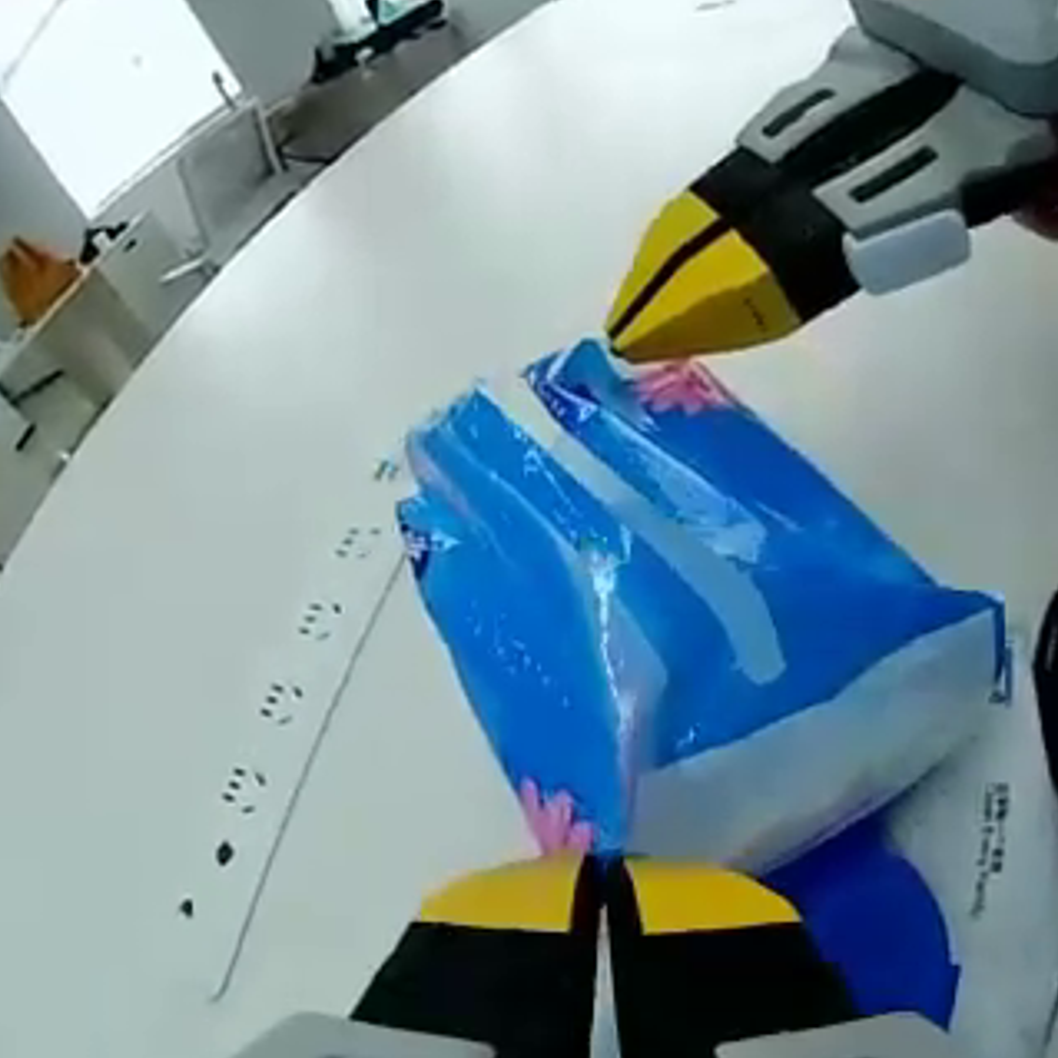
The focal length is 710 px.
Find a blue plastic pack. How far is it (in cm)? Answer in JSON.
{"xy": [704, 658], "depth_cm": 11.4}
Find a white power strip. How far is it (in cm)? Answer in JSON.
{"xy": [296, 684], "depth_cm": 28.2}
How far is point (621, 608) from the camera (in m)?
0.120
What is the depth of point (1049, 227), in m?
0.174
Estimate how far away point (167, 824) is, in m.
0.260
